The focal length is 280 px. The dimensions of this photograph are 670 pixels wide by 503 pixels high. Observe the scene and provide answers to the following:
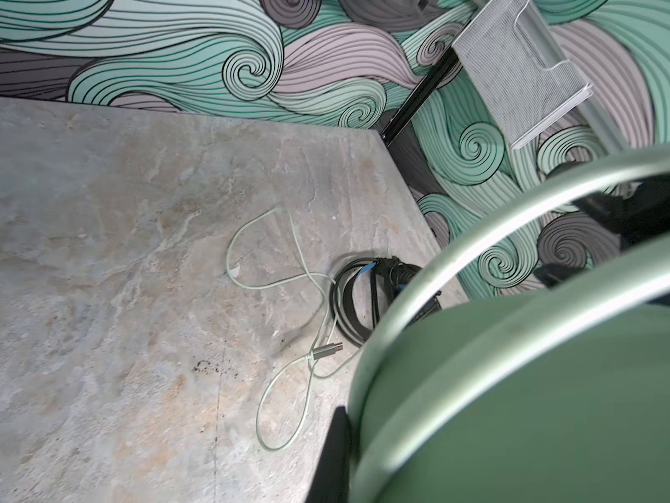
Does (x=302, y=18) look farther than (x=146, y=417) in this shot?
Yes

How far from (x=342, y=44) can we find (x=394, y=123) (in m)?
0.343

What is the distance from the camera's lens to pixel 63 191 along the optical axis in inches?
15.98

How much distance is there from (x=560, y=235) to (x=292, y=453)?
707 mm

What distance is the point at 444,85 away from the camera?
0.772 meters

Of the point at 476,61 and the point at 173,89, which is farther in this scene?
the point at 476,61

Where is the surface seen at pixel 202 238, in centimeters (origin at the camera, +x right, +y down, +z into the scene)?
(-21.0, -1.8, 46.8)

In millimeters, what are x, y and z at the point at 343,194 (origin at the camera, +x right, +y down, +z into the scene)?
(23, -127, 679)

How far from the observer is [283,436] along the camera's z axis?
399mm

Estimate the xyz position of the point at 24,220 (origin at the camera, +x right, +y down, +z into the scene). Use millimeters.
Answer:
(-378, -36, 372)

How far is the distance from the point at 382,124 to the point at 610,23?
534 mm

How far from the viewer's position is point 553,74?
52.5 centimetres

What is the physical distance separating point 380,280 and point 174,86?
1.706ft

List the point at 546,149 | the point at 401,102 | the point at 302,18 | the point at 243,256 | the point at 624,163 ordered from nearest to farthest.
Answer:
the point at 624,163 < the point at 243,256 < the point at 302,18 < the point at 546,149 < the point at 401,102

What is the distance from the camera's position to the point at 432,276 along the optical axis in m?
0.067

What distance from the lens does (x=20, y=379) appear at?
311 mm

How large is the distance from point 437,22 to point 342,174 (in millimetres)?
387

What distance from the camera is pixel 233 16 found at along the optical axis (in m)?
0.482

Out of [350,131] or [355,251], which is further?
[350,131]

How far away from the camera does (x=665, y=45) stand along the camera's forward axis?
464 millimetres

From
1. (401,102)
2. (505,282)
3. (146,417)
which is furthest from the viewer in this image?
(401,102)

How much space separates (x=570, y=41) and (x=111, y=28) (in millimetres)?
822

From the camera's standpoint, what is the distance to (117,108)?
495 mm
